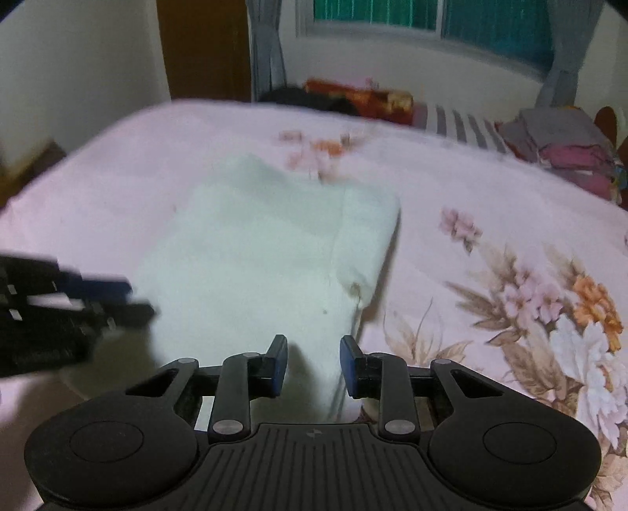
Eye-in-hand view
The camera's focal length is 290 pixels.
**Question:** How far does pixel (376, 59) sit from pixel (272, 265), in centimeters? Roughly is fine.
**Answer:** The straight-line distance between pixel (272, 265) and pixel (376, 59) is 175 cm.

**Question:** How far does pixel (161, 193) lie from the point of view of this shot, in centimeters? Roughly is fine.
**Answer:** In this image, the depth of pixel (161, 193) is roughly 28 cm.

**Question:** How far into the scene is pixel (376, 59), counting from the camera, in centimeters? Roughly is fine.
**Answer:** The estimated depth of pixel (376, 59) from the camera is 135 cm.

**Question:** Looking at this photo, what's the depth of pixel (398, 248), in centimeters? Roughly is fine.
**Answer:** In camera coordinates, pixel (398, 248) has a depth of 22 cm.

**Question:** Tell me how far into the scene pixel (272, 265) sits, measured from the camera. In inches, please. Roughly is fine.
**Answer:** From the lens, pixel (272, 265) is about 7 in away.

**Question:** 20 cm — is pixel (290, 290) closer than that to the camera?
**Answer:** yes

